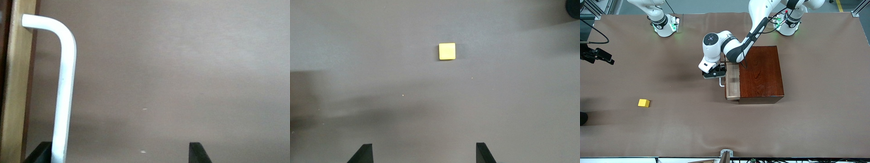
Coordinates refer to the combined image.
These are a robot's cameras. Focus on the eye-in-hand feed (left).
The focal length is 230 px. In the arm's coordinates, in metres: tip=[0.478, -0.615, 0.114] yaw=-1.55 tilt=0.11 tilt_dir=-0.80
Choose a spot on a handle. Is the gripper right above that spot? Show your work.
Handle: at (65, 101)
Where the gripper would land: (120, 116)
Error right in the picture ≈ -0.033 m
Error up in the picture ≈ 0.044 m
Picture right, in the arm's axes = (cos(yaw), sin(yaw)) = (cos(-1.55), sin(-1.55)) = (0.021, -1.000)
Picture up, in the arm's axes = (-sin(yaw), cos(yaw)) = (1.000, 0.021)
Move = error right × picture right + error up × picture up = -0.033 × (0.021, -1.000) + 0.044 × (1.000, 0.021) = (0.043, 0.034) m
Goal = tip + move = (0.478, -0.615) + (0.043, 0.034) = (0.521, -0.581) m
Distance to move = √(0.043² + 0.034²) = 0.055 m
Lined up (within 0.02 m)? 0.055 ≥ 0.02, so no
